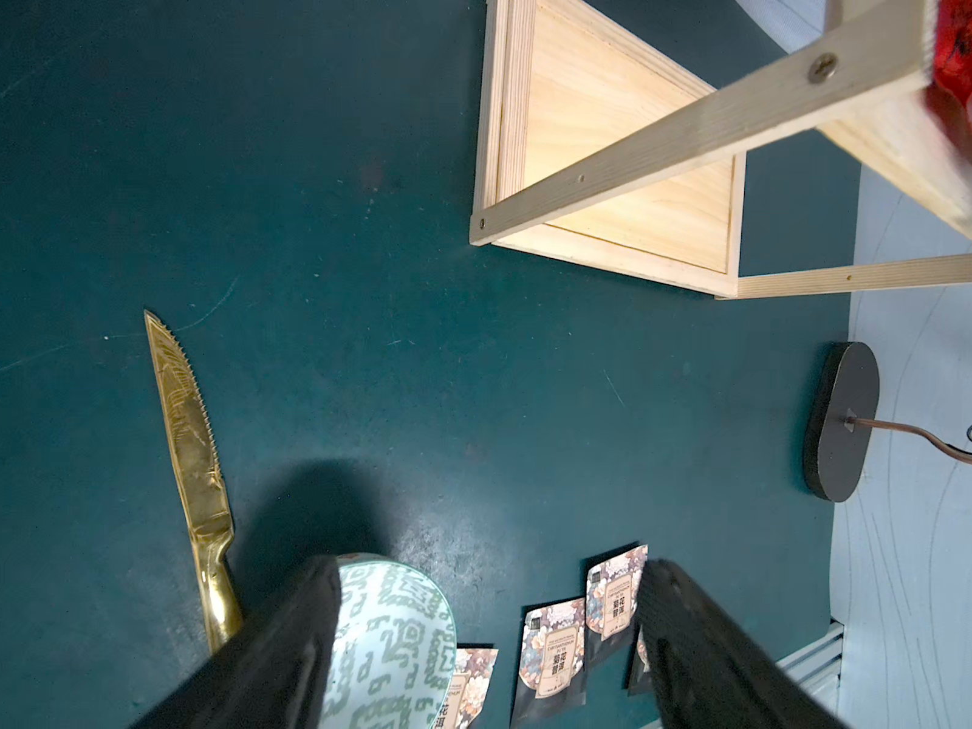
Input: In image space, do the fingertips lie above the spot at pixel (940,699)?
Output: yes
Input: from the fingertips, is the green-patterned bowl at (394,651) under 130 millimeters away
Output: no
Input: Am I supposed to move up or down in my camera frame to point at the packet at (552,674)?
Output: down
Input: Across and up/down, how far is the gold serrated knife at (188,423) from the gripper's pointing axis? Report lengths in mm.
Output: left by 157 millimeters; down by 39 millimeters
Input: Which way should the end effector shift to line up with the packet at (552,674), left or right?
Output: right
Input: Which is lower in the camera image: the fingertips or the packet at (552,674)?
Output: the packet at (552,674)
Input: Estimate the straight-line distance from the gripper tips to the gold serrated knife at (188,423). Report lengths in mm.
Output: ~196 millimeters
